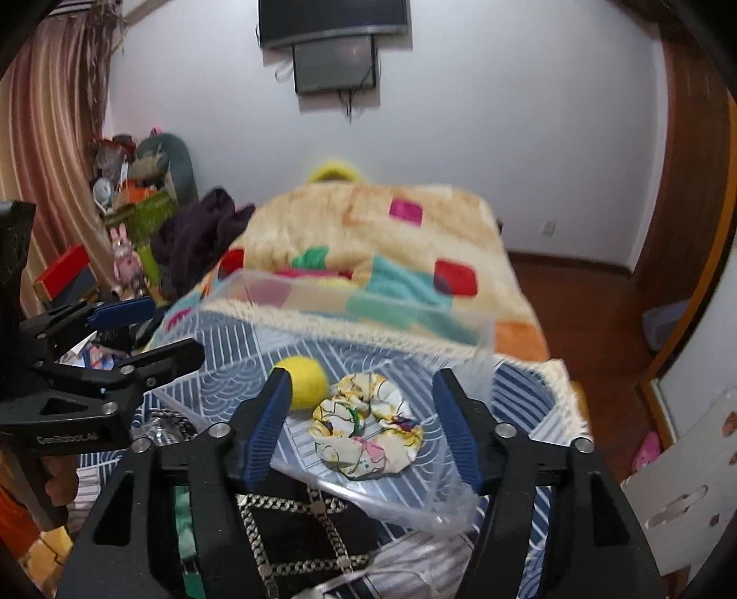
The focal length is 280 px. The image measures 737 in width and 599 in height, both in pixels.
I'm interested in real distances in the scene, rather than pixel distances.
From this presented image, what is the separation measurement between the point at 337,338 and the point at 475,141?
1391 mm

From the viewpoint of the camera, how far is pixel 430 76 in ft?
3.312

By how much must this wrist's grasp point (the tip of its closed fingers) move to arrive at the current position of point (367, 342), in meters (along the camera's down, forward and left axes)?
(0.001, 0.169, -0.007)

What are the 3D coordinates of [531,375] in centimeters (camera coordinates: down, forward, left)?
(6.9, 24.1, -17.1)

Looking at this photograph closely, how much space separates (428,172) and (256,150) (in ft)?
3.120

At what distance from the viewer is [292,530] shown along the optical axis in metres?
0.121

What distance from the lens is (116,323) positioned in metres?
0.154

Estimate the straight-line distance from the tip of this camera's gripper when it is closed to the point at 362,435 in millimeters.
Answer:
94

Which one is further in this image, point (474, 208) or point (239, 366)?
point (474, 208)

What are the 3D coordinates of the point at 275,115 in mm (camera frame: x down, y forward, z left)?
(-1009, 1210, 449)

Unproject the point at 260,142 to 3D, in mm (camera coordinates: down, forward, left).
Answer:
(-903, 1310, 546)

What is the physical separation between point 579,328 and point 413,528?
146.3 centimetres

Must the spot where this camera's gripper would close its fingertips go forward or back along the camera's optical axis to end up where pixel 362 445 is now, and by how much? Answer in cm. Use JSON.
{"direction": "forward", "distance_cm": 5.5}

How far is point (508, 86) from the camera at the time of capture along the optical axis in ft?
3.139

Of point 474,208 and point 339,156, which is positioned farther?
point 339,156

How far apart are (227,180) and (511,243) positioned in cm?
175.6

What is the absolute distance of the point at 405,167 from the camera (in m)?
1.344

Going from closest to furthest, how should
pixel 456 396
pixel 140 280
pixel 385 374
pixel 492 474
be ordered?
pixel 492 474
pixel 456 396
pixel 385 374
pixel 140 280

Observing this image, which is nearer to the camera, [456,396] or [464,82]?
[456,396]

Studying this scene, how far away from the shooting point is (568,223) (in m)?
1.362

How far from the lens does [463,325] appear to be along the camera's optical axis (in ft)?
0.743

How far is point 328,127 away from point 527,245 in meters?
1.338

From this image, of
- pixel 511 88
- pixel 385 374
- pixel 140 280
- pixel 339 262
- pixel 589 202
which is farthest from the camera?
pixel 589 202

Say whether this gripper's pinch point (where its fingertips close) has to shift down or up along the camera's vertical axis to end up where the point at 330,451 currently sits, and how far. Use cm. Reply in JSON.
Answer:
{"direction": "down", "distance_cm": 6.6}

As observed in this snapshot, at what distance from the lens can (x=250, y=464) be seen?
0.064 meters

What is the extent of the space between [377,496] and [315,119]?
153.6 centimetres

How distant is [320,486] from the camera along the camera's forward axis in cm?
12.1
